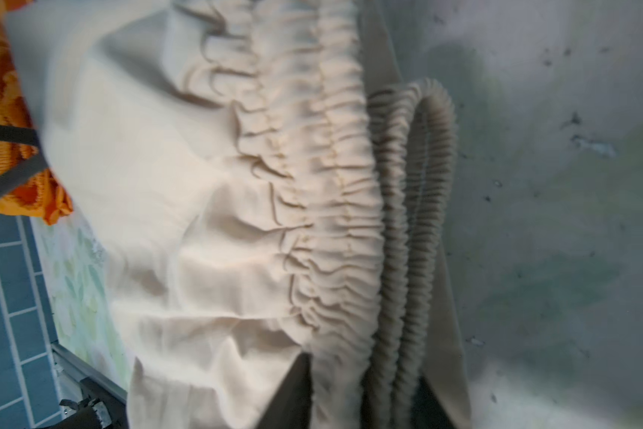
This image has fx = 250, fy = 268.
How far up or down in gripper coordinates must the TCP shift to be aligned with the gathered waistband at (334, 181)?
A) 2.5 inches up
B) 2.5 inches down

A)

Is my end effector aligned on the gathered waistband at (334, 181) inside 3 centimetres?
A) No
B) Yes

A)

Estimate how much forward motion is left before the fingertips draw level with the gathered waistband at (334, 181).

0.2 inches

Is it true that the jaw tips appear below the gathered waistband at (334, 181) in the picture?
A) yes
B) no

A)

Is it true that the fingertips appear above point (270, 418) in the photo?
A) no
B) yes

B)

